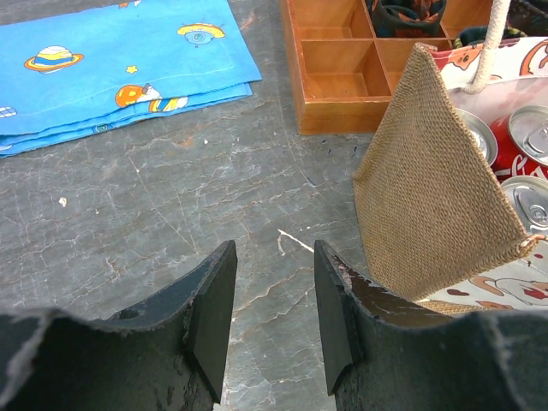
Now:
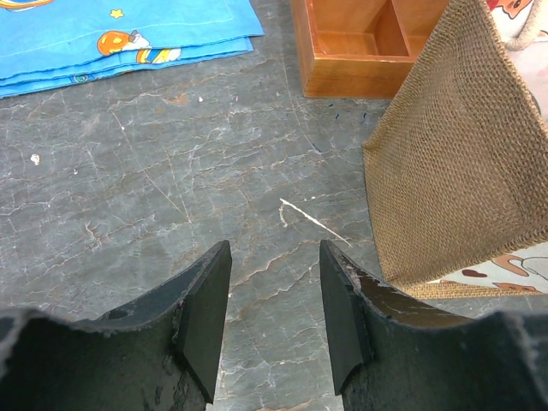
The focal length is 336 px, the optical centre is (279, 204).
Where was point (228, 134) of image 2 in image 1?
[230, 172]
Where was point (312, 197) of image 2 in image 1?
[308, 227]
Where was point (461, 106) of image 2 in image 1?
[426, 149]
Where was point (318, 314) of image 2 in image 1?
[314, 335]
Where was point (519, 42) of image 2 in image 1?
[473, 87]
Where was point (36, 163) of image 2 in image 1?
[63, 205]
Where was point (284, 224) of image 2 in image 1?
[282, 253]
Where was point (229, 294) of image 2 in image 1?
[233, 319]
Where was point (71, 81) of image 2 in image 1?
[93, 131]
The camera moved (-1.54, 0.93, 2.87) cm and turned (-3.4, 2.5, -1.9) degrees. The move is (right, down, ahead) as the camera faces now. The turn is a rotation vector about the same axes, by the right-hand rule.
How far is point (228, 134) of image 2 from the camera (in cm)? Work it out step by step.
Match in image 1: (230, 172)
Lens distortion: small
Without the rotation = (230, 172) rotated by (3.4, -2.5, 1.9) degrees = (216, 150)
Shift in y = 150 − 134 = 16 px
Pixels from centre = 150 − 204 = -54 px
Depth = (focal length × move down − pixels from centre × move ahead) / shift = (336 × 0.93 − (-54) × 2.87) / 16 = (312.48 − (-154.98)) / 16 = 467.46 / 16 = 29.2 cm
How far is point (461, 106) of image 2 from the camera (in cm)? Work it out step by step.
Match in image 1: (426, 149)
Lens distortion: small
Without the rotation = (426, 149) rotated by (3.4, -2.5, 1.9) degrees = (412, 134)
Shift in x = 412 − 461 = -49 px
Pixels from centre = 412 − 279 = 133 px
Depth = (focal length × move right − pixels from centre × move ahead) / shift = (336 × (-1.54) − 133 × 2.87) / (-49) = (-517.44 − 381.71) / (-49) = -899.15 / (-49) = 18.3 cm
